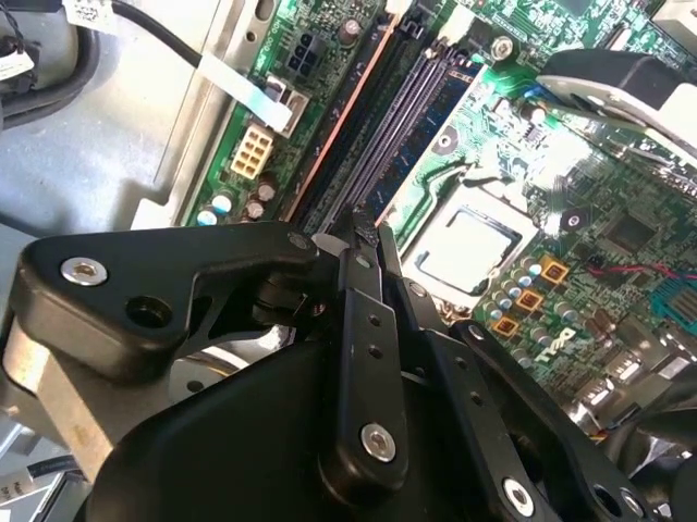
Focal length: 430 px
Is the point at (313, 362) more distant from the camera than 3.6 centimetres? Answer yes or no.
yes
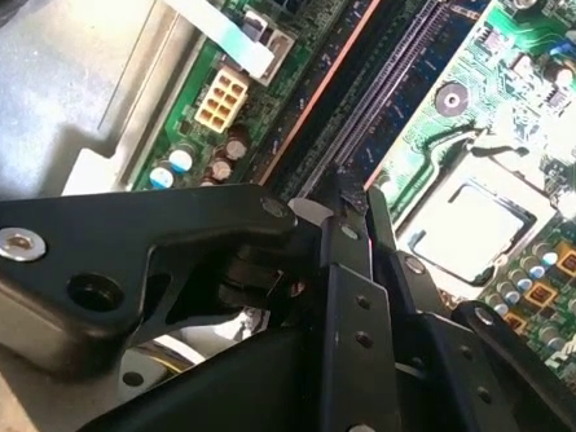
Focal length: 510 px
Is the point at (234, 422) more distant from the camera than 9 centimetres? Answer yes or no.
no
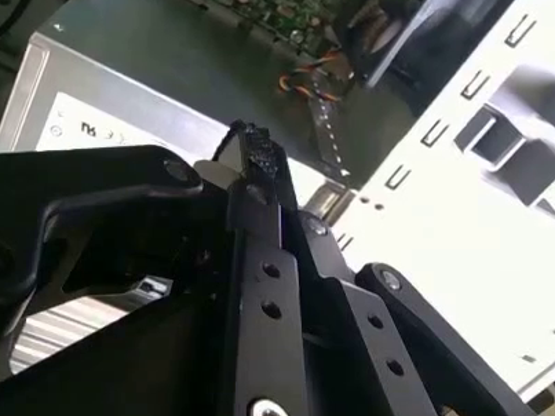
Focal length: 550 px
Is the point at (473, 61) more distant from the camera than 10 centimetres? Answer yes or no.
yes
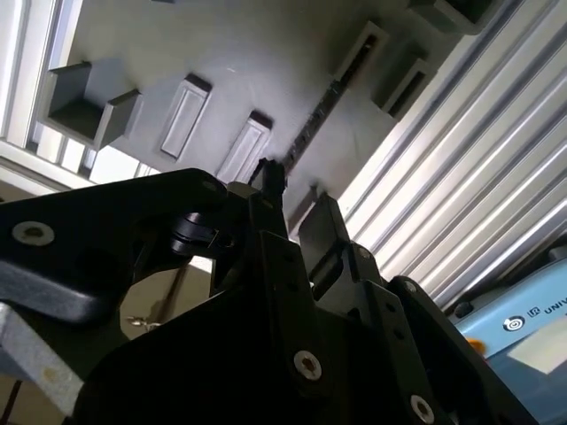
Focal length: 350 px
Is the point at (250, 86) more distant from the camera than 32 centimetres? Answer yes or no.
no
